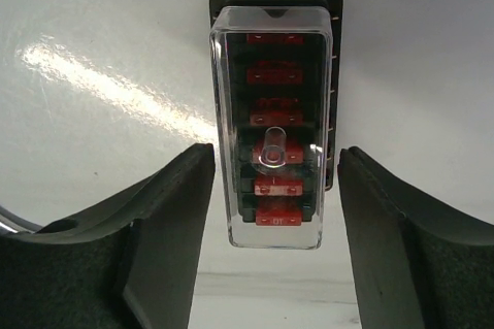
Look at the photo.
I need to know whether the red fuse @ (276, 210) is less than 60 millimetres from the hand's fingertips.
yes
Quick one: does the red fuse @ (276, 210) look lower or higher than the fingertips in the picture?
lower
